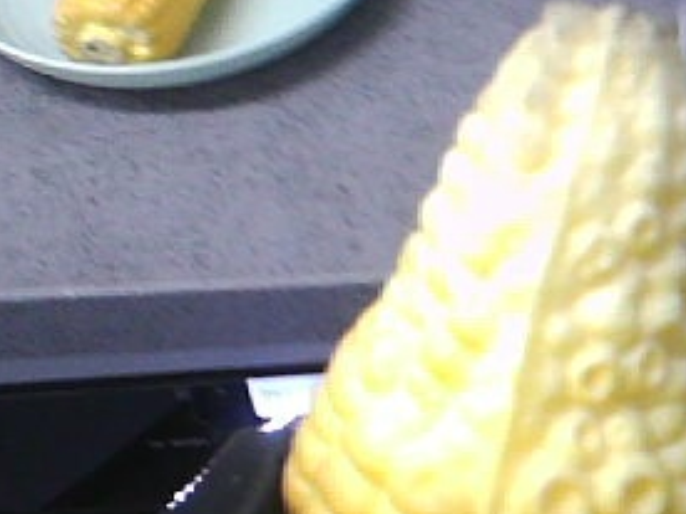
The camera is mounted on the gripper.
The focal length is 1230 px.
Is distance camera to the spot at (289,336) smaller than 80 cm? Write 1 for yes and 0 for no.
1
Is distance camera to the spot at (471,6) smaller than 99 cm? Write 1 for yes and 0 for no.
1
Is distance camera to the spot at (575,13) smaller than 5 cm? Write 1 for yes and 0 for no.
0
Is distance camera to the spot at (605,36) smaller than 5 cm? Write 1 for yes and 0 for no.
0
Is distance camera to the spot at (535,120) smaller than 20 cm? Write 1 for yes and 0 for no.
1
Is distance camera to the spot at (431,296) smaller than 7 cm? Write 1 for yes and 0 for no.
0
